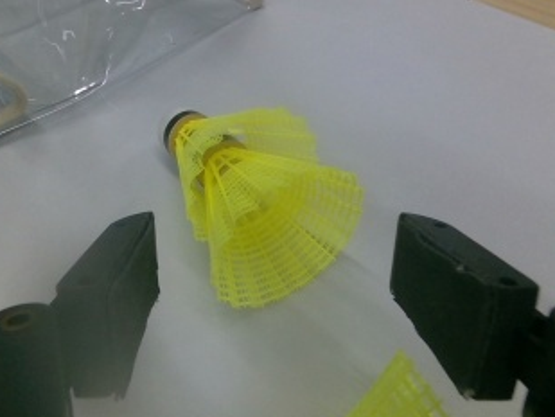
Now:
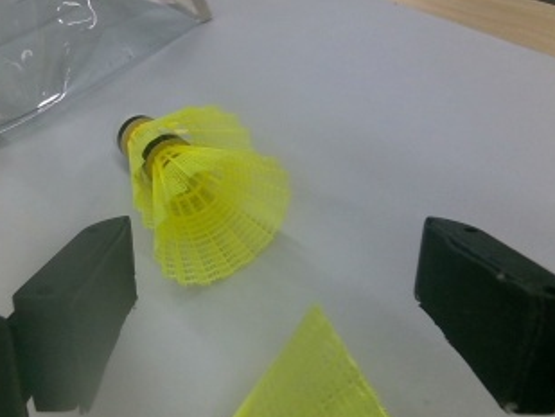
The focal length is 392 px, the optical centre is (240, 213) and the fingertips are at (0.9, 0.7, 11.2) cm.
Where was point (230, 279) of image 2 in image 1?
[285, 302]
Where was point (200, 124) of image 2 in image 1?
[259, 126]
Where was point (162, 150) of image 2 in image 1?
[217, 152]
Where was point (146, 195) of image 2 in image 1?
[200, 203]
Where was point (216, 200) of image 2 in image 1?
[271, 211]
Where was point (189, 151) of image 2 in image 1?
[251, 158]
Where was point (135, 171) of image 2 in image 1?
[189, 176]
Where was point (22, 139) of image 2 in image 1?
[58, 127]
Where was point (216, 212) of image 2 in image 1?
[271, 225]
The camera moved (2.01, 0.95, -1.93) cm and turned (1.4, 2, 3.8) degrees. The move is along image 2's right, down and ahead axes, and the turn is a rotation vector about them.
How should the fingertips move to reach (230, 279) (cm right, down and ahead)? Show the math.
Match in image 1: (285, 302)
Lens distortion: small
Corrected for the turn = (285, 302) rotated by (-1.4, -2, -3.8) degrees = (278, 309)
Parallax in x = 278 - 230 = 48 px
Pixels from centre = 278 - 240 = 38 px
Depth = (focal length * move right - pixels from centre * move ahead) / parallax = (392 * 2.01 - 38 * (-1.93)) / 48 = (787.92 - (-73.34)) / 48 = 861.26 / 48 = 17.9 cm
Right of the camera = (x - centre x) * depth / focal length = (230 - 240) * 17.9 / 392 = -0.5 cm
Down from the camera = (y - centre y) * depth / focal length = (279 - 213) * 17.9 / 392 = 3.0 cm
From the fingertips = (right, down, depth) - fingertips = (-0.5, 3.0, 17.9) - (0.9, 0.7, 11.2) = (-1.4, 2.3, 6.7) cm
If I closed now, would that point be between the fingertips? no
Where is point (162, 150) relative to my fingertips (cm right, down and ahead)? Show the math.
Match in image 1: (217, 152)
Lens distortion: small
Corrected for the turn = (217, 152) rotated by (-1.4, -2, -3.8) degrees = (200, 164)
Parallax in x = 200 - 162 = 38 px
Pixels from centre = 200 - 240 = -40 px
Depth = (focal length * move right - pixels from centre * move ahead) / parallax = (392 * 2.01 - (-40) * (-1.93)) / 38 = (787.92 - 77.2) / 38 = 710.72 / 38 = 18.7 cm
Right of the camera = (x - centre x) * depth / focal length = (162 - 240) * 18.7 / 392 = -3.7 cm
Down from the camera = (y - centre y) * depth / focal length = (150 - 213) * 18.7 / 392 = -3.0 cm
From the fingertips = (right, down, depth) - fingertips = (-3.7, -3.0, 18.7) - (0.9, 0.7, 11.2) = (-4.6, -3.7, 7.5) cm
If I closed now, would that point be between the fingertips? no
